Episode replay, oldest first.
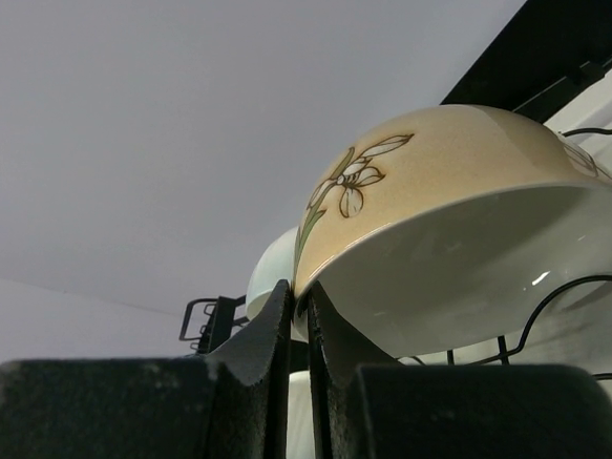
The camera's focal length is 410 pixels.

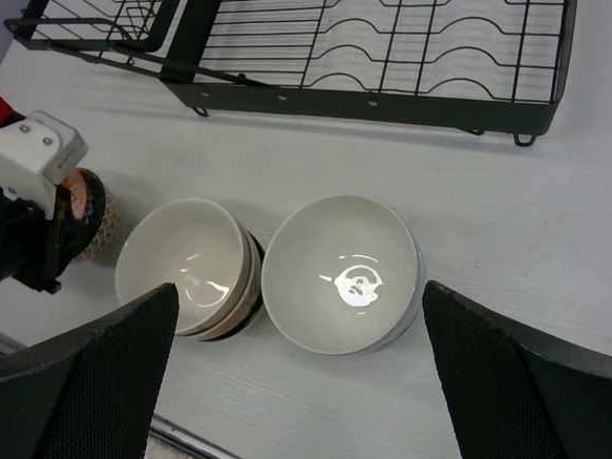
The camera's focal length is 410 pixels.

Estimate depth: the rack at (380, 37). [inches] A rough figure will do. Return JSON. {"answer_in": 18}
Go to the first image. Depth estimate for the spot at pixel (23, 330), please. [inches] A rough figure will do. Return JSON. {"answer_in": 29}
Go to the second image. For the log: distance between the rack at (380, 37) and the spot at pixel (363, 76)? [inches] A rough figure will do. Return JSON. {"answer_in": 2}
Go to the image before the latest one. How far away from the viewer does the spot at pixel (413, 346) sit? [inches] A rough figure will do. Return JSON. {"answer_in": 8}
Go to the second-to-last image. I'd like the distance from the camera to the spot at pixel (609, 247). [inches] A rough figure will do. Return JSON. {"answer_in": 6}
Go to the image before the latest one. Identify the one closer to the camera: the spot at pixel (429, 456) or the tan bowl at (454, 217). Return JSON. {"answer": "spot at pixel (429, 456)"}
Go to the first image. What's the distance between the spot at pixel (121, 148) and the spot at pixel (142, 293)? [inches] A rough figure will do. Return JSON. {"answer_in": 16}
